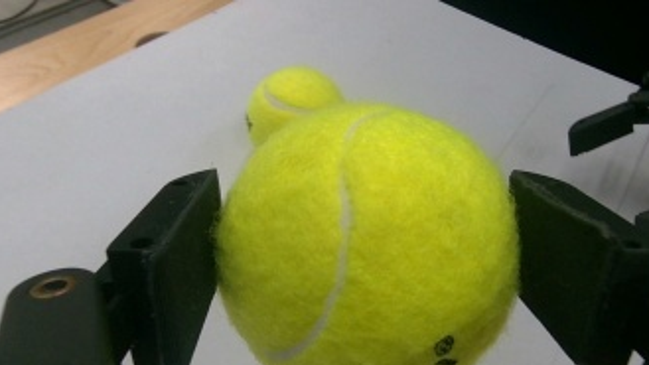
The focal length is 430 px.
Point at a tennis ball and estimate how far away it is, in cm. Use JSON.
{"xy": [365, 235], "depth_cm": 7.8}
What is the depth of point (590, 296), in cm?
8.1
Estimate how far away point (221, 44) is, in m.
0.382
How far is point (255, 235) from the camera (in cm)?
8.9
